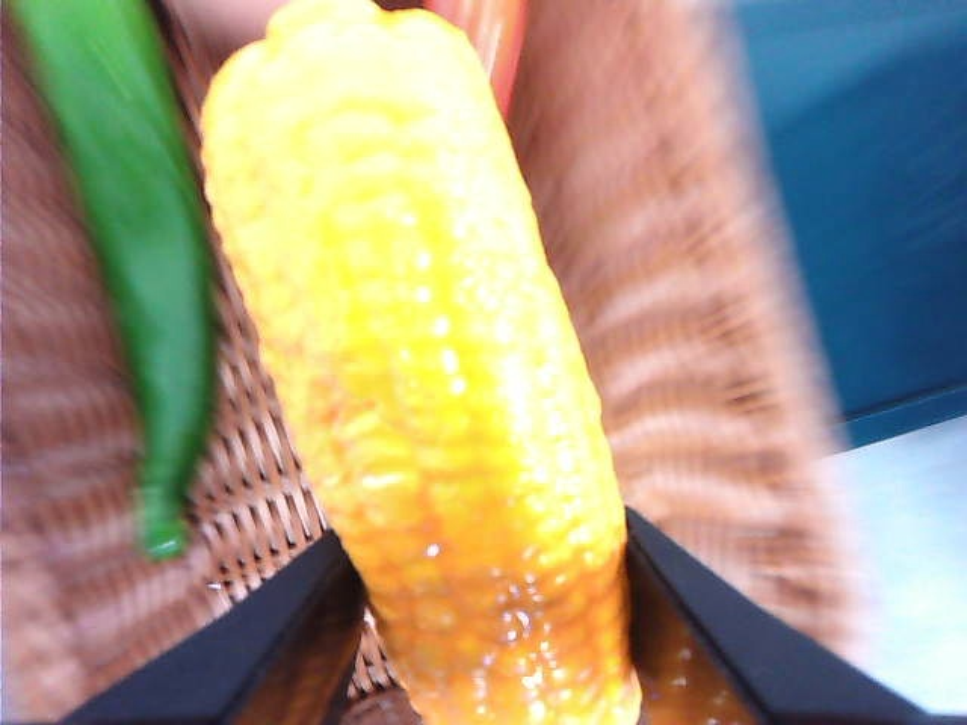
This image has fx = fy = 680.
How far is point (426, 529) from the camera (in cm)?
8.4
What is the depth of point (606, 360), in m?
0.212
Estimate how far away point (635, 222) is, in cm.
18.7
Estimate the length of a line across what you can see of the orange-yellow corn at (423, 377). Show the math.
True span ≈ 3.9 cm
Opposite edges: (291, 425), (570, 324)
Apparent span = √((570 − 291)² + (425 − 324)²) = 297 px
